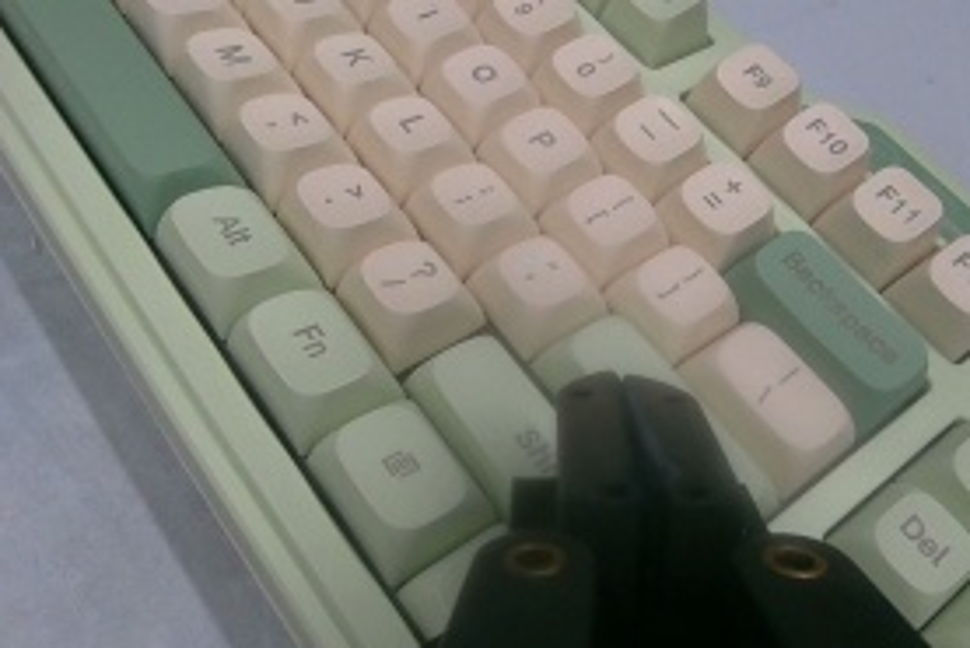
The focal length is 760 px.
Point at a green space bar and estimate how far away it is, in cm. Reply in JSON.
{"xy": [141, 131], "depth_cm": 12.2}
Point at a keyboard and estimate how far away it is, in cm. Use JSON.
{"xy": [404, 208], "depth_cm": 13.0}
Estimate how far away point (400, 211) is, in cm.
12.7
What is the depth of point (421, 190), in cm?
12.8
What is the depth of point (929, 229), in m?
0.137
